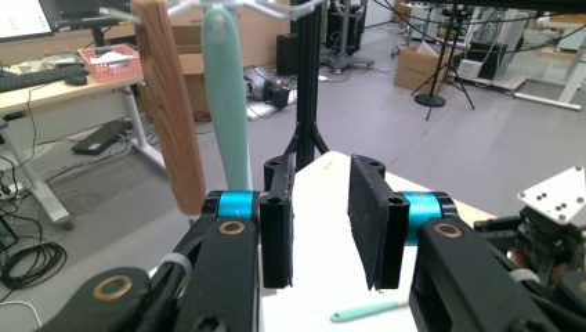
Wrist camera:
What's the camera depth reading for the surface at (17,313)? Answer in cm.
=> 109 centimetres
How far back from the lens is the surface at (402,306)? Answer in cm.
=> 45 centimetres
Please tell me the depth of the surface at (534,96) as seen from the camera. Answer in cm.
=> 284 centimetres
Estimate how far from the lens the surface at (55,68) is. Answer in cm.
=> 135 centimetres
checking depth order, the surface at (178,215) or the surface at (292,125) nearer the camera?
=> the surface at (178,215)
